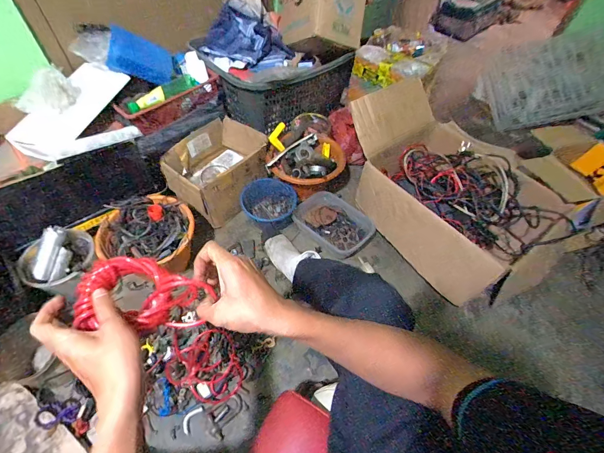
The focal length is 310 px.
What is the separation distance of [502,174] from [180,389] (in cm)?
104.4

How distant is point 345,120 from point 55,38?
946 millimetres

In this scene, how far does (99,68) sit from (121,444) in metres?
1.052

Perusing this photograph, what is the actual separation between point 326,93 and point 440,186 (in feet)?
1.800

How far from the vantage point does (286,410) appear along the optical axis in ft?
1.903

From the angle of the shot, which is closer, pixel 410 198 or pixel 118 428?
pixel 118 428

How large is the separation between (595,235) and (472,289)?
17.60 inches

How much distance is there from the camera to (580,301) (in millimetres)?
728

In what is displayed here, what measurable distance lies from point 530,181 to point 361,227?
1.729 feet

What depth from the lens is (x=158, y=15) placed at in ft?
3.464

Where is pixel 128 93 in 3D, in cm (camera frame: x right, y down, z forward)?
(-52.2, -39.9, 93.9)

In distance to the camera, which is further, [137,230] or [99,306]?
[137,230]

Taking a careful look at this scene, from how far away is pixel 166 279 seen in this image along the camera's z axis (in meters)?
0.387

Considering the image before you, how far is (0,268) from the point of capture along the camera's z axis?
726mm

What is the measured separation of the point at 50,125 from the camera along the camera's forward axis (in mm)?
843

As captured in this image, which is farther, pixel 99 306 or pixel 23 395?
pixel 23 395

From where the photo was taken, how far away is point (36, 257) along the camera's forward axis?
2.531 ft

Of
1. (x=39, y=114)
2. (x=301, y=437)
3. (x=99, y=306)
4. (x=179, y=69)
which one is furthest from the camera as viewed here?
(x=179, y=69)

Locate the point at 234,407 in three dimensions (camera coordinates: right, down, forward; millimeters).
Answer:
(-162, 436, 741)

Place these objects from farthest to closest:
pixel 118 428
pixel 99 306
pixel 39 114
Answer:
1. pixel 39 114
2. pixel 99 306
3. pixel 118 428

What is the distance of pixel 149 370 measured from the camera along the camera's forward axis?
75.0cm

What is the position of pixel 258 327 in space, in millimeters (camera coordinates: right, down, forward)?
(-49, 113, 345)

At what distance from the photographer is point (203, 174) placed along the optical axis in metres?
1.101
